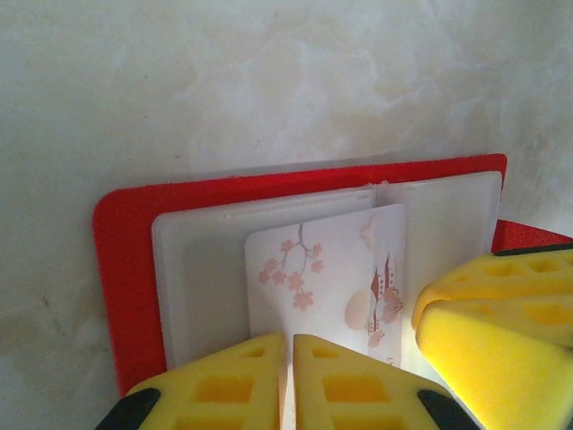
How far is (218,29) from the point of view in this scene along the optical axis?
79 mm

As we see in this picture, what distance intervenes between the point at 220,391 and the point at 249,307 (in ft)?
0.07

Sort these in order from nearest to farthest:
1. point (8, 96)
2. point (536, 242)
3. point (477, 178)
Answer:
point (8, 96), point (477, 178), point (536, 242)

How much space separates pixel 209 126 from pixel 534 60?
6.27 inches

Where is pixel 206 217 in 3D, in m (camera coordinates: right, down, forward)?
(-0.017, 0.001, 0.079)

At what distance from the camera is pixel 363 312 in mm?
109

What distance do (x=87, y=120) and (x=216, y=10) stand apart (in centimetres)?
3.6

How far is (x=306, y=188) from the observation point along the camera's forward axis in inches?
3.84

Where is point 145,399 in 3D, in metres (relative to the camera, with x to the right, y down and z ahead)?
(-0.023, 0.031, 0.060)

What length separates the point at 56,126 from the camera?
6.5 centimetres

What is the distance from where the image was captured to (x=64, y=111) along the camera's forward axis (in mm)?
65

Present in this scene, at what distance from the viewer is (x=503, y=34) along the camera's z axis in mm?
145

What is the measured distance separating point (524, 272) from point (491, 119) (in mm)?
69

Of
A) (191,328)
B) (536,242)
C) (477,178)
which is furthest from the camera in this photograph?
(536,242)

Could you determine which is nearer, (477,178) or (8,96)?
(8,96)

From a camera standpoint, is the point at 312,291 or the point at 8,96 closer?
the point at 8,96

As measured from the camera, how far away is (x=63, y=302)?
0.231ft

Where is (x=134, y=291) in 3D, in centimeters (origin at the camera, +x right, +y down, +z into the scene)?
(-3.1, 1.6, 7.5)

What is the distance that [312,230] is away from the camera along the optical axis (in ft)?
0.31

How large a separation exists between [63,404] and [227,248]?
0.149ft

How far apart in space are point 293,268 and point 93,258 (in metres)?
0.04

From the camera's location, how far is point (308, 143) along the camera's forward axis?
98 millimetres

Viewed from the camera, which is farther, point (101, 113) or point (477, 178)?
point (477, 178)
